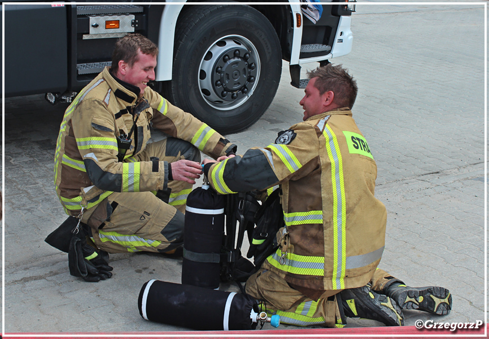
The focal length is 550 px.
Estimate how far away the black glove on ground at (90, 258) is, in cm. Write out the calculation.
Edge pixels: (72, 237), (110, 277)
Actual span ≈ 33.7 cm
Apparent span = √((110 − 72)² + (277 − 237)²) = 55 px
Distance = focal length × actual span / apparent span = 550 × 33.7 / 55 = 337.0 cm
